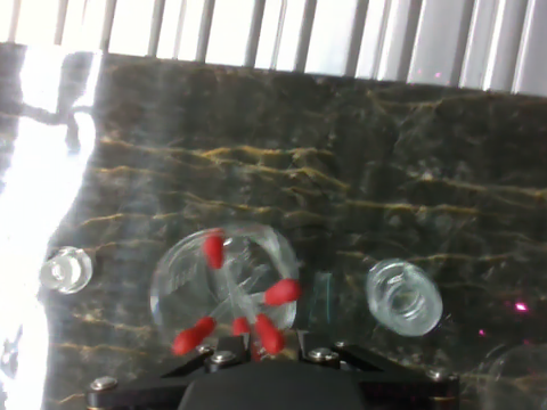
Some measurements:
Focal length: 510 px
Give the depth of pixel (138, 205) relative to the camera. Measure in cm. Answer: 42 cm
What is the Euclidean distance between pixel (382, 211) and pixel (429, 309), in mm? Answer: 95 mm
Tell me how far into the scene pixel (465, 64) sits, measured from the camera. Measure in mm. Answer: 392 mm
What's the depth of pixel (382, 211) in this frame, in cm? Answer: 40 cm
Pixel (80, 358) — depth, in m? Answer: 0.43 m
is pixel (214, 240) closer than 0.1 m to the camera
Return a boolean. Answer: false
